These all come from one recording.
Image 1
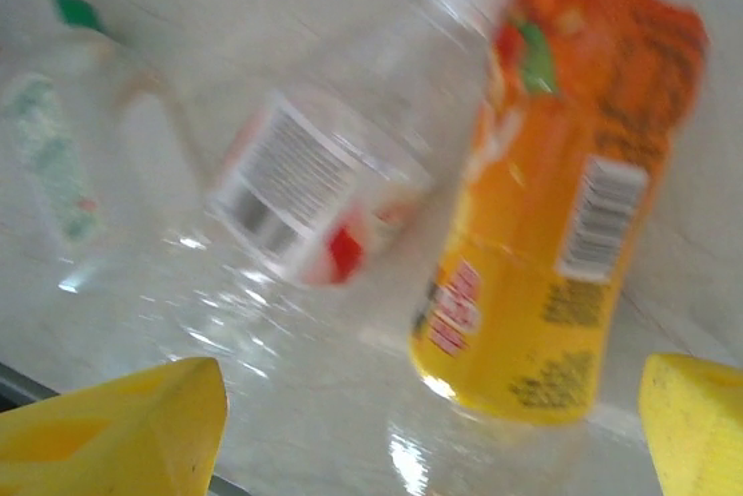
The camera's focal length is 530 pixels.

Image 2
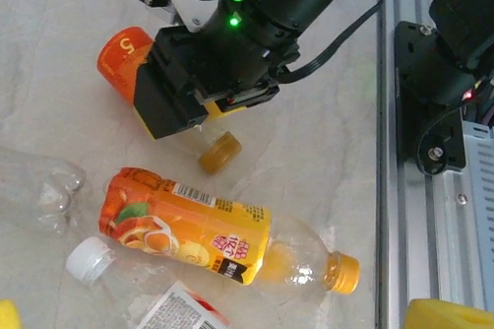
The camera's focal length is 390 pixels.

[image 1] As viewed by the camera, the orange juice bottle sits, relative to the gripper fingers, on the right.
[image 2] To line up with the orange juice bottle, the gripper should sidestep left.
